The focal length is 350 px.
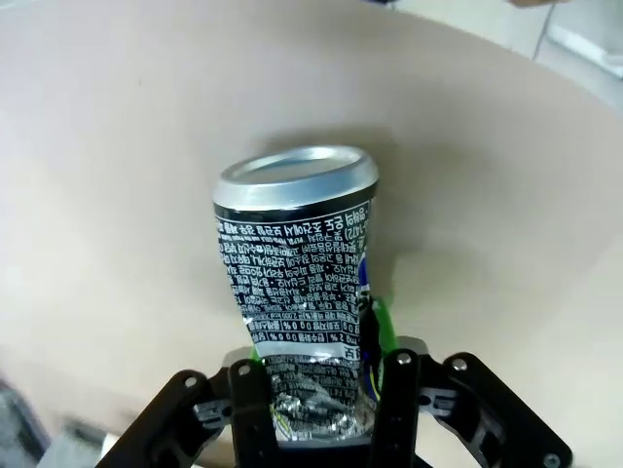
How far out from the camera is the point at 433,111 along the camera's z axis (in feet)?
0.404

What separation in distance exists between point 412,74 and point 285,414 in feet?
0.426

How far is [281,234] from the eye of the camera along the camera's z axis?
9.6 centimetres

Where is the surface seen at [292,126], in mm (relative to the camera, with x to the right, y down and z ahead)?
(-9, -43, 130)

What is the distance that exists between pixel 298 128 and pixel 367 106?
2.7cm

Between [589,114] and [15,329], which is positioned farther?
[15,329]

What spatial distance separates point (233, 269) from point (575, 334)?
18.7cm

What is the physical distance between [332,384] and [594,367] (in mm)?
187

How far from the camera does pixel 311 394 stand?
11.1 cm

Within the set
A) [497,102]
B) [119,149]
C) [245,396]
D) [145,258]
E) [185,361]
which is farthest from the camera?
[185,361]

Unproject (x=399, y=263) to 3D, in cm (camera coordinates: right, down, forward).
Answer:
(3.6, 1.0, 15.0)

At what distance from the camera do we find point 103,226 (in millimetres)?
155

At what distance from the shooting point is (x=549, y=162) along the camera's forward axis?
0.410ft

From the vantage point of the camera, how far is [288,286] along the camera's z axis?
0.334 feet

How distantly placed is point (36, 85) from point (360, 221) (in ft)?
0.568

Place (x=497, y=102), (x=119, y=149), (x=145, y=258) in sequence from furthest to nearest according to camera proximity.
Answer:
(x=145, y=258) → (x=119, y=149) → (x=497, y=102)

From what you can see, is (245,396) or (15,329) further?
(15,329)

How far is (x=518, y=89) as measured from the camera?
0.115 meters

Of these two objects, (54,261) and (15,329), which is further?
(15,329)

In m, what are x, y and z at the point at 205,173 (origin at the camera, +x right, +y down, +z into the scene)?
(-0.045, -0.028, 0.140)

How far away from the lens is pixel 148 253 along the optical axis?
159mm

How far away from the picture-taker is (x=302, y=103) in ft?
0.415

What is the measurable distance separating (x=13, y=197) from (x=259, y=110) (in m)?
0.162
